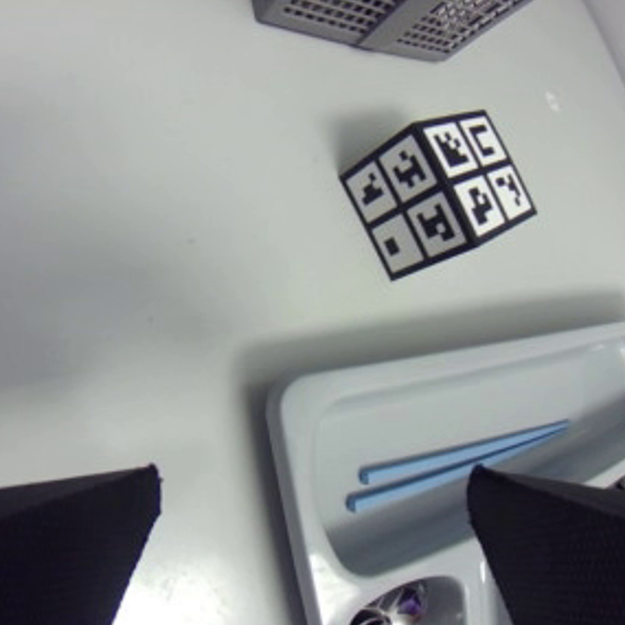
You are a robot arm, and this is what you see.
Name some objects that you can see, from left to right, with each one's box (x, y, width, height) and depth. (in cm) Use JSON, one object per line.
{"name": "black white marker cube", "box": [342, 112, 193, 167], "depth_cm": 19.6}
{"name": "blue chopstick", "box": [360, 421, 210, 64], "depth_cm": 23.6}

